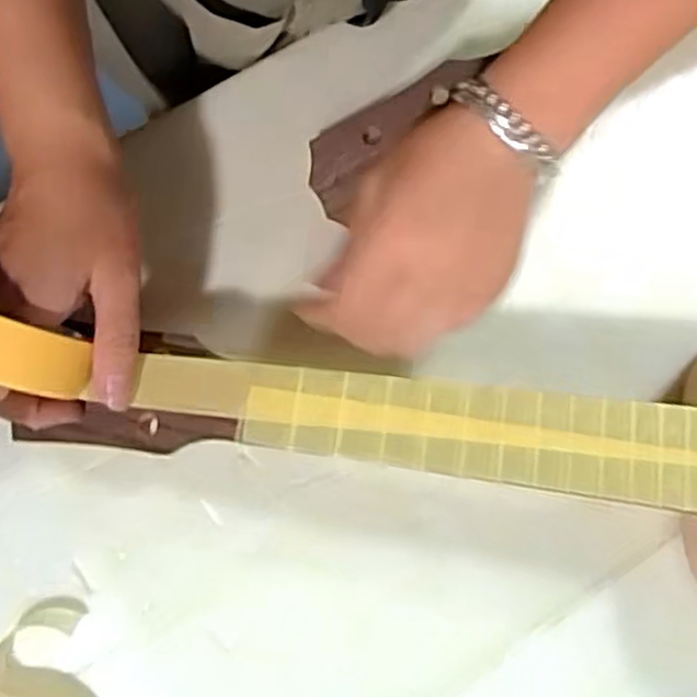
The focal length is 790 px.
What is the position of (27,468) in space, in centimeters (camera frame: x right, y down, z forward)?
(-15.8, 5.6, 40.9)

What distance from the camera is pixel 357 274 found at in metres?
0.323

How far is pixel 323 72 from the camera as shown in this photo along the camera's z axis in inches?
17.01

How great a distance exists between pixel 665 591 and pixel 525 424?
0.126 metres

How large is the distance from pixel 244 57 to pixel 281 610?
11.36 inches

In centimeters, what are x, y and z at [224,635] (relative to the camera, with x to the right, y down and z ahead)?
(-5.8, 13.1, 40.0)

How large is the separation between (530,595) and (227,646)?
0.147 metres

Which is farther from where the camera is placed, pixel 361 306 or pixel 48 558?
pixel 48 558

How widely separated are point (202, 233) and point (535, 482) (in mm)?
209

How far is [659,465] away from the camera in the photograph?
345mm

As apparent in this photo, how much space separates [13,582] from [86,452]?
0.066 metres

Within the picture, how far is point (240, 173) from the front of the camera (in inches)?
16.73

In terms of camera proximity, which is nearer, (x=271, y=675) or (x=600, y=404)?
(x=600, y=404)

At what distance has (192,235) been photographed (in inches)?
16.51

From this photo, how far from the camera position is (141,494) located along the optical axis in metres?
0.412

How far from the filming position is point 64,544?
40.9 cm

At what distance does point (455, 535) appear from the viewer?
1.366 feet

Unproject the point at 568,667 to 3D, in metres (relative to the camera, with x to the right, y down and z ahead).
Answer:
(0.105, 0.148, 0.405)

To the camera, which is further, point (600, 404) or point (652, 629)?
point (652, 629)

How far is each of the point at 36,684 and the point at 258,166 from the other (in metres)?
0.269

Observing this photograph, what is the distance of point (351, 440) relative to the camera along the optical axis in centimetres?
35.3
